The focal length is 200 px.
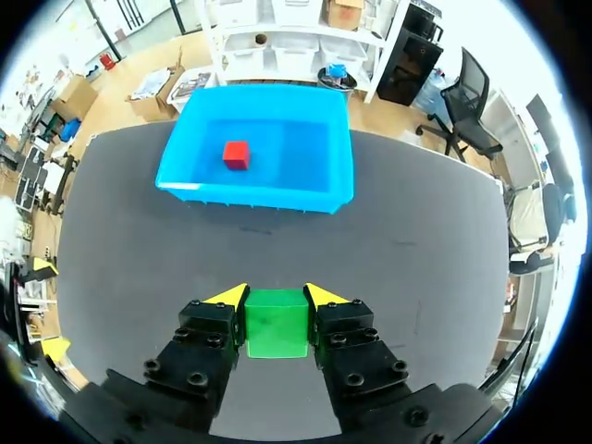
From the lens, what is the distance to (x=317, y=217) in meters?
0.253

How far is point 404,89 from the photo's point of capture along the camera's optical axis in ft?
3.546

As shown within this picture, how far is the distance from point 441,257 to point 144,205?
486 mm

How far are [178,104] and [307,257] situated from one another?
140.4 centimetres

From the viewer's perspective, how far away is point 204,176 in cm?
26.9

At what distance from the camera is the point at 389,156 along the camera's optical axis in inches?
11.02

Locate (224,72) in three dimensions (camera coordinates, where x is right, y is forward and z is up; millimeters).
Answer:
(-441, 1091, 1044)

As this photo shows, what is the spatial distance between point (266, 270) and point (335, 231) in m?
0.100

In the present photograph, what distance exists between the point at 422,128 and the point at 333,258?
151.7 cm

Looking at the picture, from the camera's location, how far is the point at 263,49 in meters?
0.879

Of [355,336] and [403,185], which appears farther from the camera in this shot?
[403,185]

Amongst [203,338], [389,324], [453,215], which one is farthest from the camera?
[453,215]

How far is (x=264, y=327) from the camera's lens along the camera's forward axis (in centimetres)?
8.6

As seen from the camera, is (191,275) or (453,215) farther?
(453,215)

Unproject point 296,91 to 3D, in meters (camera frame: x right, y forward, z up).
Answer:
(0.016, 0.231, 0.173)

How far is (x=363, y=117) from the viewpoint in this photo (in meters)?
1.174

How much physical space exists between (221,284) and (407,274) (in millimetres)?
256

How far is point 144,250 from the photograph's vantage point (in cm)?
23.9

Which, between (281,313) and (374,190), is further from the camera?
(374,190)

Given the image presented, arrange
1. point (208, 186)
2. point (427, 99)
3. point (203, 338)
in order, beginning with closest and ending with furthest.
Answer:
point (203, 338) → point (208, 186) → point (427, 99)

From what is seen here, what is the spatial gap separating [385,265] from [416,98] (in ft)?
5.472

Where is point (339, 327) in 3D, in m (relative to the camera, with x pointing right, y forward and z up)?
(0.023, 0.071, -0.047)

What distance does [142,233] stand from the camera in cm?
24.5
